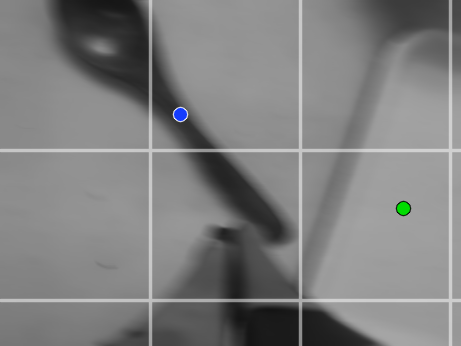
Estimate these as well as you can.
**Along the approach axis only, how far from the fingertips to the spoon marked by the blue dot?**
roughly 3.3 in

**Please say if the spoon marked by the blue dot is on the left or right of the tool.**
left

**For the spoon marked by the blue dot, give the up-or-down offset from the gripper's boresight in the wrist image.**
1.1 in up

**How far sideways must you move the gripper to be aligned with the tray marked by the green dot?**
4.2 in right

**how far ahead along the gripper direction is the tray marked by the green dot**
roughly 3.7 in

